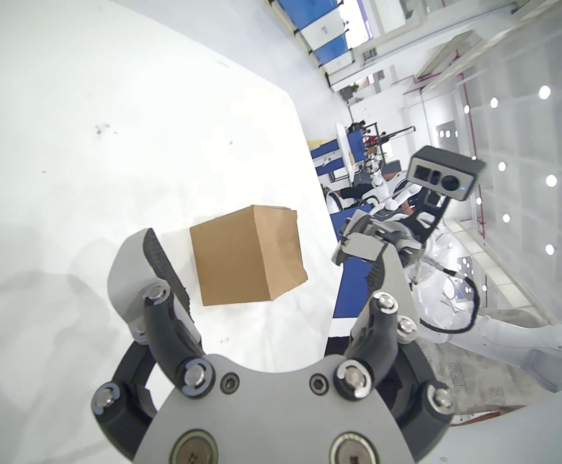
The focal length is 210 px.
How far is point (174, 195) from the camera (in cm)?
20.5
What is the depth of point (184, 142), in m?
0.230
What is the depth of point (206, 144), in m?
0.261
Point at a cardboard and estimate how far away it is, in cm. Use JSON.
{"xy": [248, 256], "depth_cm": 18.2}
